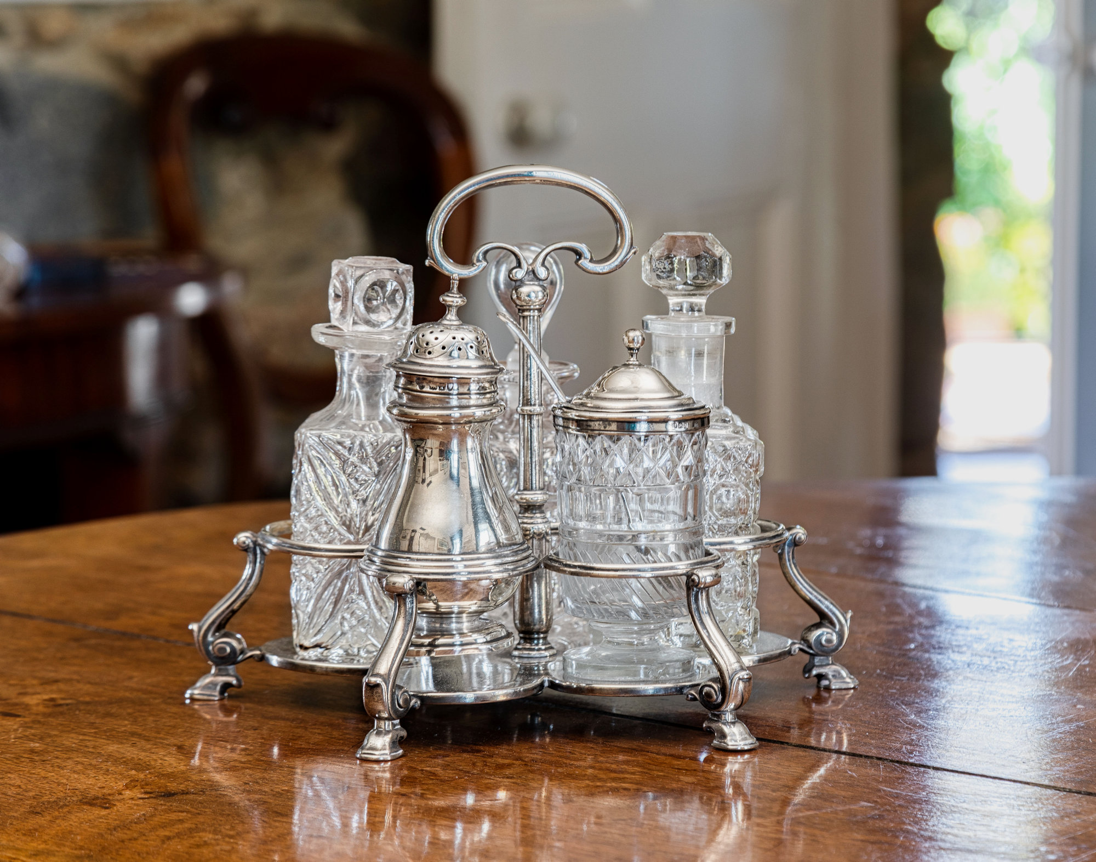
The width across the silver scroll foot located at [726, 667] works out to 2.3 cm.
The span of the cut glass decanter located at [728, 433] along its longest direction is 15.9 cm.
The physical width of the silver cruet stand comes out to 22.6 cm.
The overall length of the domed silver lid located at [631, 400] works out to 5.3 cm.
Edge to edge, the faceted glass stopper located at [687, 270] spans 3.3 cm.
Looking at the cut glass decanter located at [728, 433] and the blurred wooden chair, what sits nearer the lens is the cut glass decanter.
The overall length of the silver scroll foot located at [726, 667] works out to 6.5 cm.
